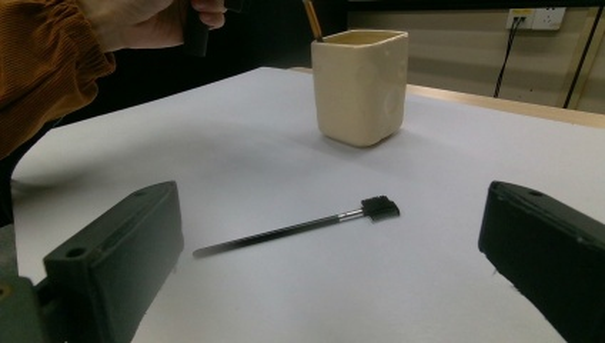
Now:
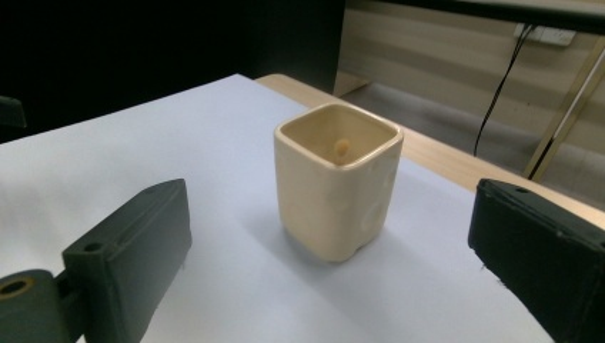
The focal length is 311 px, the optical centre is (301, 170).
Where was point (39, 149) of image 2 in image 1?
[114, 120]
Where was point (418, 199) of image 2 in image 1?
[429, 113]
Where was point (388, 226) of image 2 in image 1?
[407, 128]
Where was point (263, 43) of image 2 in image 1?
[278, 57]
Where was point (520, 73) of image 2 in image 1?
[518, 62]
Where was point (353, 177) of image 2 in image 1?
[374, 55]
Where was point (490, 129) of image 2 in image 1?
hidden
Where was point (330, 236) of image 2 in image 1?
[361, 115]
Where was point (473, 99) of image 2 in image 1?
[477, 92]
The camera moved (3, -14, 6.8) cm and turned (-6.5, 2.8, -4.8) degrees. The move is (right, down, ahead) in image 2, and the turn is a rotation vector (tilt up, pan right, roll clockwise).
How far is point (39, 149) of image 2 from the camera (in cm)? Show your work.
Match in image 1: (114, 120)
Lens distortion: small
Corrected for the turn = (114, 120) rotated by (6.5, -2.8, 4.8) degrees = (94, 63)
Shift in y = 63 - 149 = -86 px
Pixels from centre = 63 - 170 = -107 px
Depth = (focal length * move down - pixels from centre * move ahead) / shift = (311 * (-14) - (-107) * 6.8) / (-86) = (-4354 - (-727.6)) / (-86) = -3626.4 / (-86) = 42.2 cm
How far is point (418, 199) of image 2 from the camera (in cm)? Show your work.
Match in image 1: (429, 113)
Lens distortion: small
Corrected for the turn = (429, 113) rotated by (6.5, -2.8, 4.8) degrees = (420, 88)
Shift in y = 88 - 199 = -111 px
Pixels from centre = 88 - 170 = -82 px
Depth = (focal length * move down - pixels from centre * move ahead) / shift = (311 * (-14) - (-82) * 6.8) / (-111) = (-4354 - (-557.6)) / (-111) = -3796.4 / (-111) = 34.2 cm
